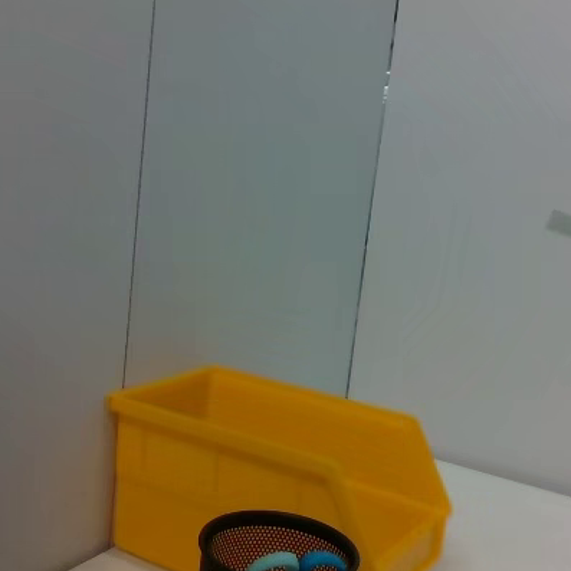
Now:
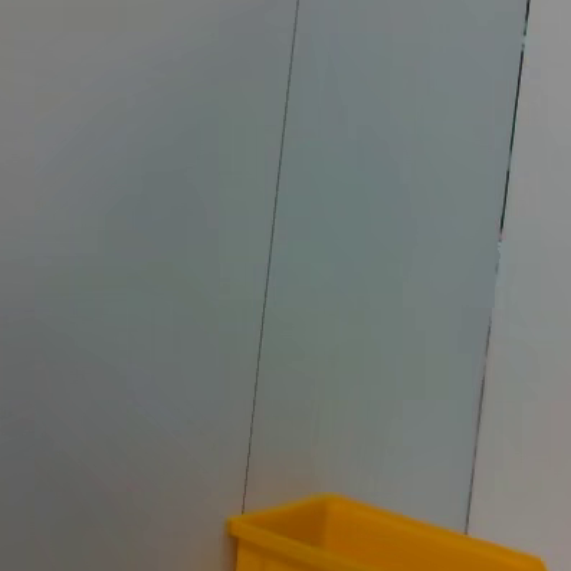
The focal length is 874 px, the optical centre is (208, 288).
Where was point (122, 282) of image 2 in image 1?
out of view
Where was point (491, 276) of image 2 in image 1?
[374, 144]
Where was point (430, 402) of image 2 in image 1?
[313, 271]
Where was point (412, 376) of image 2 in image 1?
[295, 245]
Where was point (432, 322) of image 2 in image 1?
[315, 191]
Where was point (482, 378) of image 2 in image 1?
[364, 247]
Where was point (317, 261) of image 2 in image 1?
[196, 125]
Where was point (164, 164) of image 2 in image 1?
[21, 10]
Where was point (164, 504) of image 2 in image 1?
[38, 382]
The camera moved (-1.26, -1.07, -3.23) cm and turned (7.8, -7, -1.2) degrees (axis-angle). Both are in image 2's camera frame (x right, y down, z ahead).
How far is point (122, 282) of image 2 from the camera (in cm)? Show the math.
Same point in image 1: out of view, so can't triangulate
Estimated depth: about 54.4 cm
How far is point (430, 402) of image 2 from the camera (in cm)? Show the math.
Same point in image 1: (313, 271)
Lens distortion: small
With the camera's turn undone = (313, 271) rotated by (-7.8, 7, 1.2) degrees = (424, 395)
Disparity in y = 395 - 402 = -7 px, too small to triangulate
Estimated depth: about 87.7 cm
